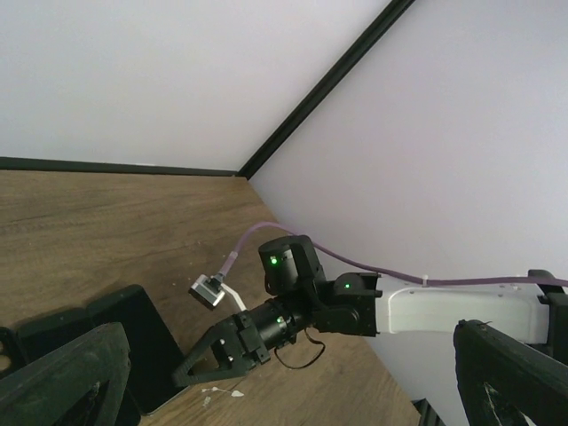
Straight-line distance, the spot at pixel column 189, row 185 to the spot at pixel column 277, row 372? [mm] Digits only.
409
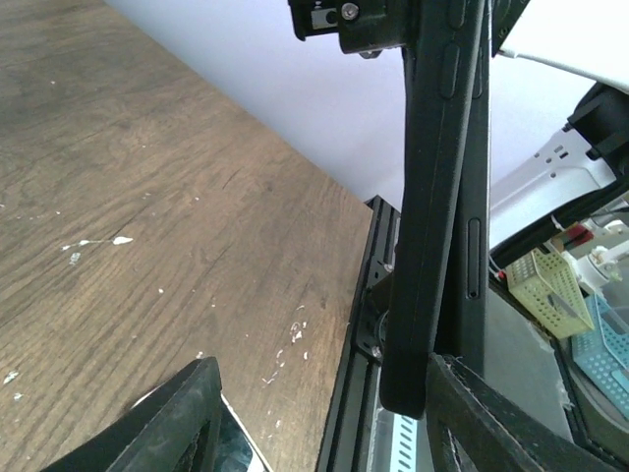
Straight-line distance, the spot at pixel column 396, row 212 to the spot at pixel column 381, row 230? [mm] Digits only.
112
